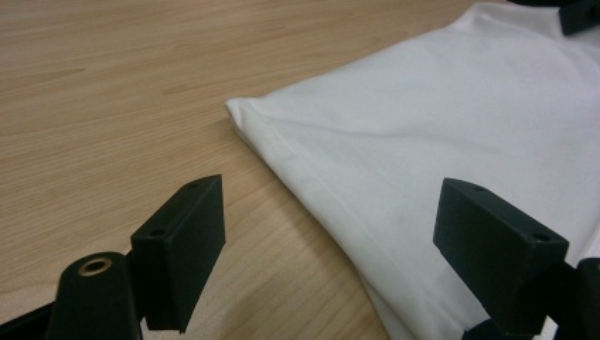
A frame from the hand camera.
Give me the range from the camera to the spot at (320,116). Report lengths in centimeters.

18.2 centimeters.

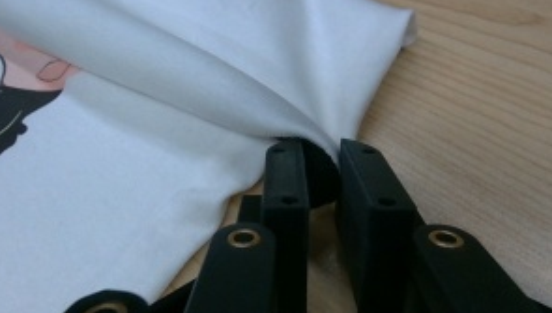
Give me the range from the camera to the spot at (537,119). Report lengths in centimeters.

11.8 centimeters.

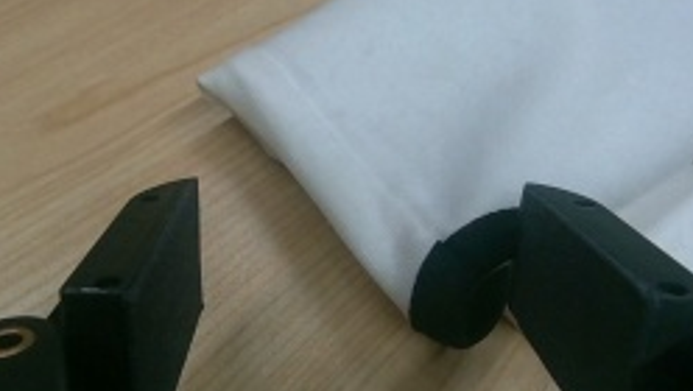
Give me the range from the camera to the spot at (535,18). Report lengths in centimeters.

13.2 centimeters.

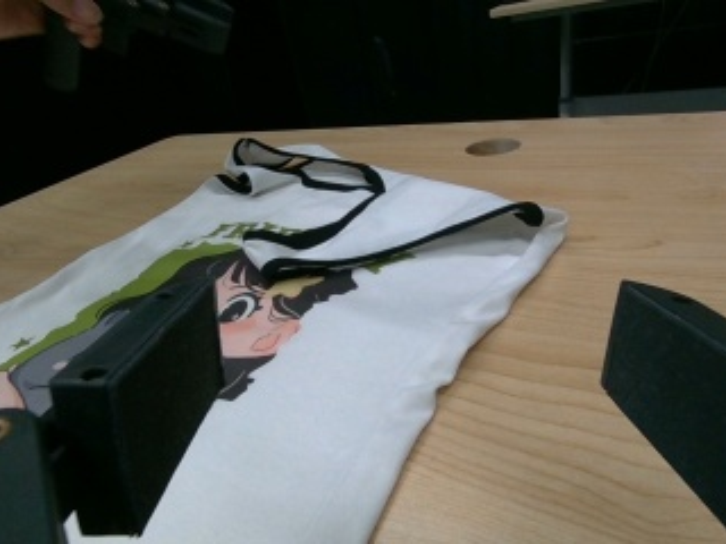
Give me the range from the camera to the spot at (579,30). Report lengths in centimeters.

174.8 centimeters.

